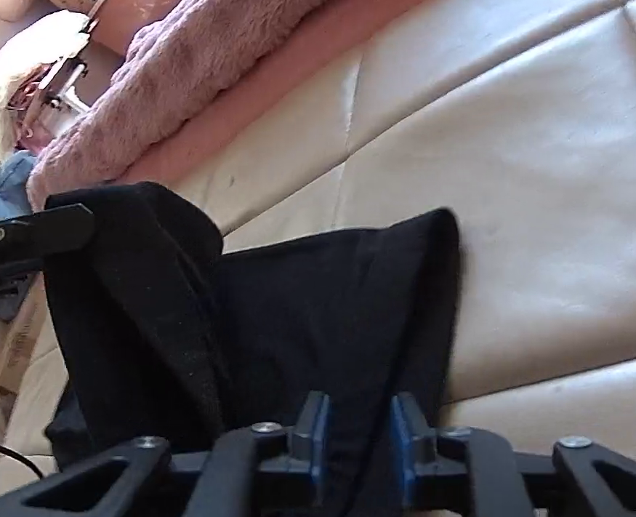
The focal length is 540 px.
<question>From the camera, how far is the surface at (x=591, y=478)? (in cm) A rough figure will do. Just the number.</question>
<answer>7</answer>
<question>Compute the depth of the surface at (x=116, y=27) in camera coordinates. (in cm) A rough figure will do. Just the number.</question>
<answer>199</answer>
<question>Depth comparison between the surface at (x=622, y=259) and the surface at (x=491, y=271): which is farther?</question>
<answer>surface at (x=491, y=271)</answer>
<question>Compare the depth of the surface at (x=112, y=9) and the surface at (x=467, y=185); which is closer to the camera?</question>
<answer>surface at (x=467, y=185)</answer>
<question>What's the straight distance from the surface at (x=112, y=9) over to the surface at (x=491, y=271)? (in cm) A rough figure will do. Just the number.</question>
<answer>221</answer>
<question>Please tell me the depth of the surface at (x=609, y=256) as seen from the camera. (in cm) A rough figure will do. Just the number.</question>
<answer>16</answer>
